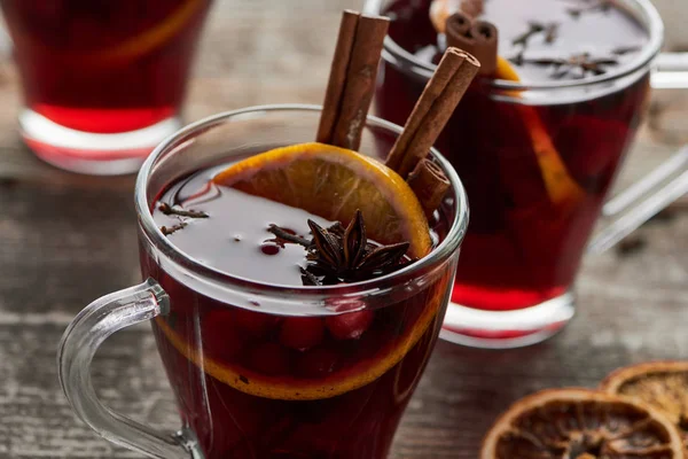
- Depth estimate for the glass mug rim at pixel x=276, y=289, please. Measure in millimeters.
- 379 millimeters
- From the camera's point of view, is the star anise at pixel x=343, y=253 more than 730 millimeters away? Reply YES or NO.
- NO
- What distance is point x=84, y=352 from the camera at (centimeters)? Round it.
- 40 centimeters
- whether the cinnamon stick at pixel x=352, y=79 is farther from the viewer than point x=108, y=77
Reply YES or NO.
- NO
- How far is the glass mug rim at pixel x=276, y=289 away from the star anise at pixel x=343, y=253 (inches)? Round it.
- 1 inch
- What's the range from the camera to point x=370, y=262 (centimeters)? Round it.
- 40 centimeters
